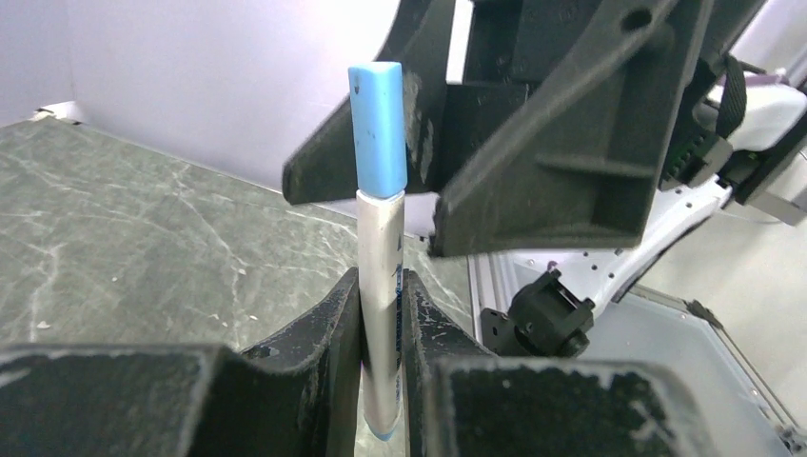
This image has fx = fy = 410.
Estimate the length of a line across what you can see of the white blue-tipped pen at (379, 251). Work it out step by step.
Real size ≈ 1.2 cm
Endpoints: (358, 252), (402, 250)
Apparent size = √((402 - 358)² + (252 - 250)²) = 44 px
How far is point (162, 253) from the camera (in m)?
0.495
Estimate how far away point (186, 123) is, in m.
0.687
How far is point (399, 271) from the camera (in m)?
0.112
